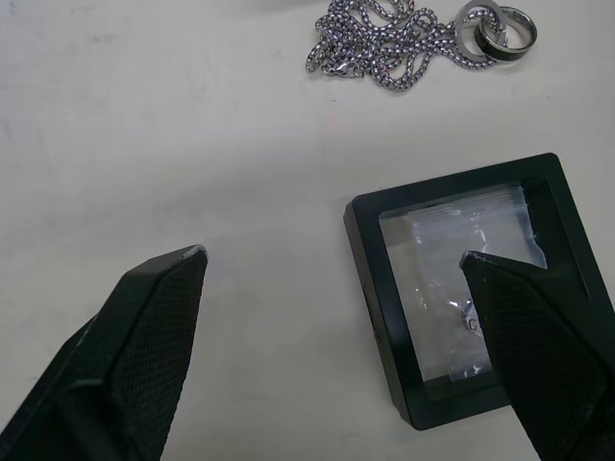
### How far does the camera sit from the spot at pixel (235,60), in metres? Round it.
Depth: 0.13 metres.

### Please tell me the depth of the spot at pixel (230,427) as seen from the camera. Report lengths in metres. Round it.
Estimated at 0.10 metres.

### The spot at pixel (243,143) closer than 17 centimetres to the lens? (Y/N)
Y

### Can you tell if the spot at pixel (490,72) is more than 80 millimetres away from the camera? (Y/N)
Y

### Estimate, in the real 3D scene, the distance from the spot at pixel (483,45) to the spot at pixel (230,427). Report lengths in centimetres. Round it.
About 15 centimetres, straight-line.

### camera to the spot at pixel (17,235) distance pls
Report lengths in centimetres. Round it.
That's 11 centimetres.

